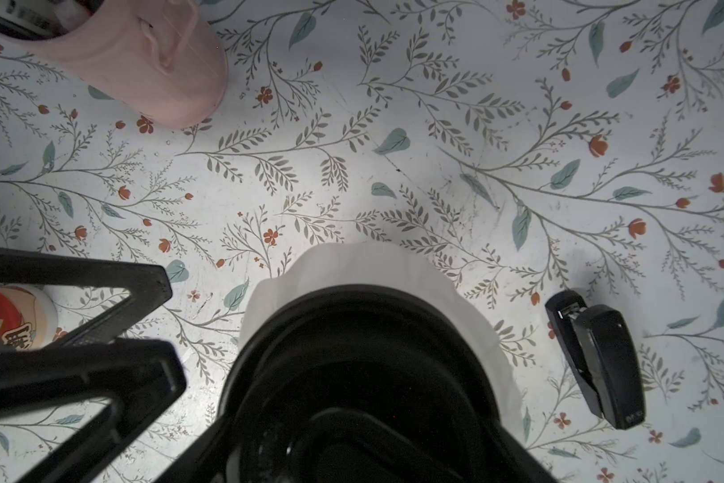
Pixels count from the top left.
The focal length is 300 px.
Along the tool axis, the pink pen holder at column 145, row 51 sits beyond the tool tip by 6 inches.
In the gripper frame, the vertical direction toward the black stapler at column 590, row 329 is down.
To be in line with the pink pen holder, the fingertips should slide 5 inches to the left.
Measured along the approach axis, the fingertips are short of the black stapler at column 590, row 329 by 5 inches.
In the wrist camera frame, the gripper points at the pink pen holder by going up.
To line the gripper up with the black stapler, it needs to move 7 inches to the right.
